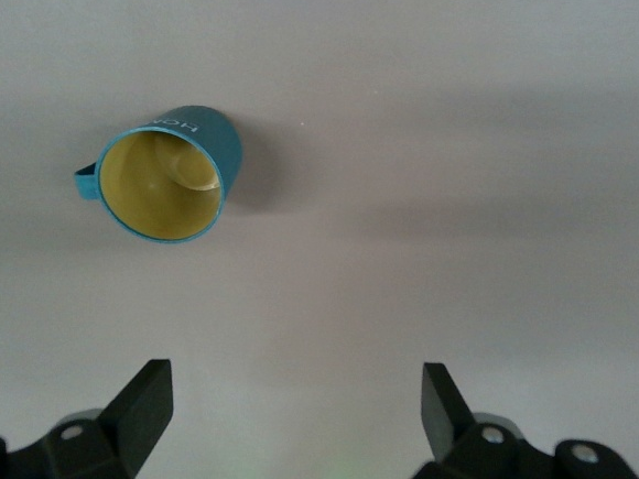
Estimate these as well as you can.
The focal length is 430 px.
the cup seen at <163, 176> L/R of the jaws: Left
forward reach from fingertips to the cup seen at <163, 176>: 21.2 centimeters
